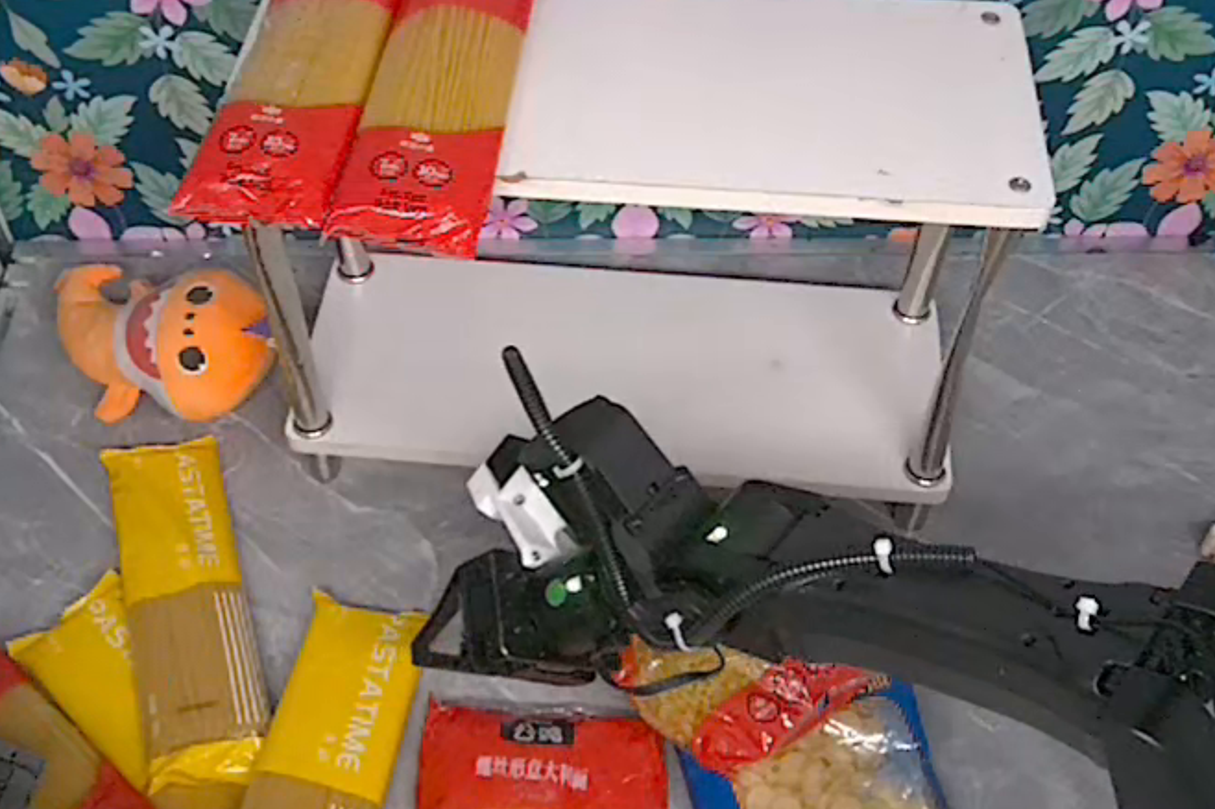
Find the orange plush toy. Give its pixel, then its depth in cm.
(200, 342), 105.2 cm
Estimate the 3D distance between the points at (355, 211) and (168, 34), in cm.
45.1
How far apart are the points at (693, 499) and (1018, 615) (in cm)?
20.5
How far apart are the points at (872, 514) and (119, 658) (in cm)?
57.2
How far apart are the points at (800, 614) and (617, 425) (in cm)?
14.2
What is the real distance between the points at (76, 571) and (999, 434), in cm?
73.6
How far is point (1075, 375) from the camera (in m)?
1.15
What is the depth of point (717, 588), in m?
0.65
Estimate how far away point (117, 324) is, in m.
1.09
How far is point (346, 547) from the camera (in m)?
1.04
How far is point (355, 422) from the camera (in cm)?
106.0
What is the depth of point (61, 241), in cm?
127.6
